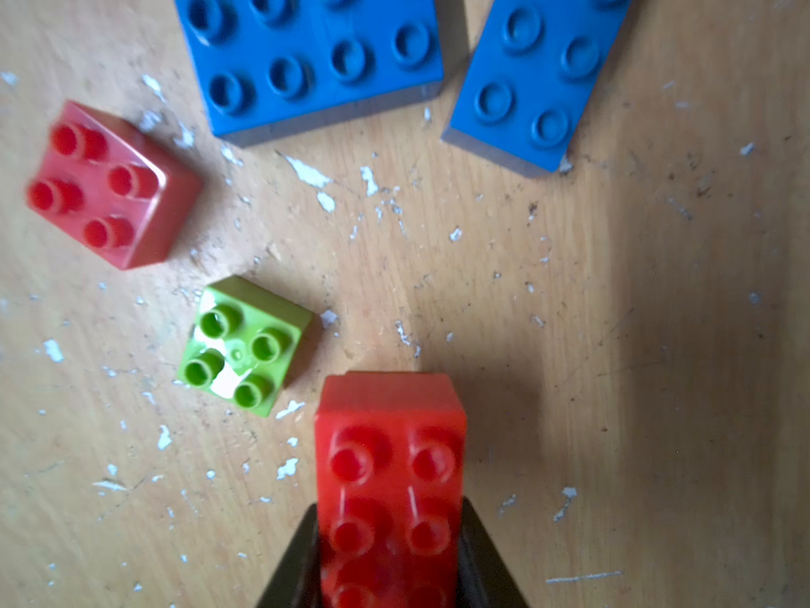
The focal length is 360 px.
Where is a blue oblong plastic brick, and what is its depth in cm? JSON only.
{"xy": [310, 59], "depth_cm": 9.1}
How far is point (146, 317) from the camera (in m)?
0.129
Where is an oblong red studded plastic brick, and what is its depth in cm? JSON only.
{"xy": [390, 443], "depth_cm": 7.2}
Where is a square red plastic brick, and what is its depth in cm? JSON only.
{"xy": [110, 185], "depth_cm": 9.6}
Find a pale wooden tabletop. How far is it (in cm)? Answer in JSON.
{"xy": [635, 331], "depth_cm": 12.7}
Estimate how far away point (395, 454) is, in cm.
7.2
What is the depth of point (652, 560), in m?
0.151
